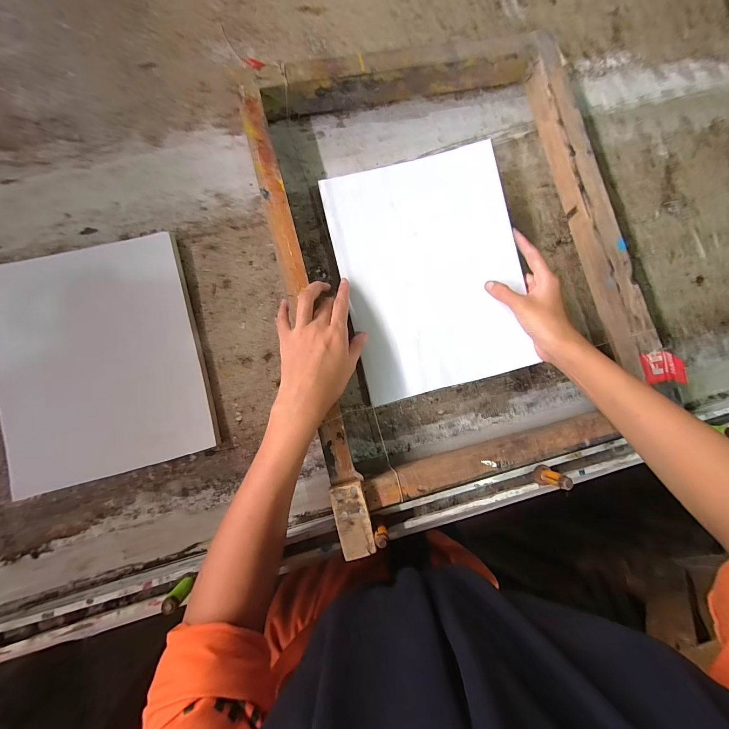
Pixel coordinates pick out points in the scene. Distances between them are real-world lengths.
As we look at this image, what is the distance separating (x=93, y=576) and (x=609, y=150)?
0.82 m

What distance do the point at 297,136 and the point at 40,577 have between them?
57.5cm

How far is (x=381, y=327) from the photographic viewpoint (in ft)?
1.24

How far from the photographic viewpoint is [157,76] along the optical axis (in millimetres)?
426

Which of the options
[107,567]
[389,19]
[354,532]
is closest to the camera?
[354,532]

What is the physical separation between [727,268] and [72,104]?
2.873 ft

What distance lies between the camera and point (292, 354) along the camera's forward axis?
31.6 centimetres

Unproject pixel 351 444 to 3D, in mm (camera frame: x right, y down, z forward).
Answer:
(-16, 95, 380)

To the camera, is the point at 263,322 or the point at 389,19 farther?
the point at 389,19

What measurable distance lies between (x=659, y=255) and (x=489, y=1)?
1.404 feet

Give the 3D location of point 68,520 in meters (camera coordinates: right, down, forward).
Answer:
(-0.312, 0.166, 0.343)

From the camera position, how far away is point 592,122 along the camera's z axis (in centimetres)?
46.2

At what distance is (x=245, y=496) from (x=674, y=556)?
99.1 centimetres

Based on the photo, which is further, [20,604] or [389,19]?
[389,19]

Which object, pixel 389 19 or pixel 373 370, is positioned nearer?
pixel 373 370

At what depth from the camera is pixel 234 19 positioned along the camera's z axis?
44.3cm

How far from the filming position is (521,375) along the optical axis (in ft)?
1.33

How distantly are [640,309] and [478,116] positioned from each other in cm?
32.9

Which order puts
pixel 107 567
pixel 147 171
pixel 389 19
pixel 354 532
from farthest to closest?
pixel 389 19 > pixel 147 171 > pixel 107 567 > pixel 354 532

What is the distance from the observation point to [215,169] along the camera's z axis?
412 millimetres

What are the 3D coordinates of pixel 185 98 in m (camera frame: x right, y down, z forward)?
(-0.226, -0.336, 0.425)

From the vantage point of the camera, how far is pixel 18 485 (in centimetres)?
33.2

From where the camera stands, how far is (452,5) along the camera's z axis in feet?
1.54
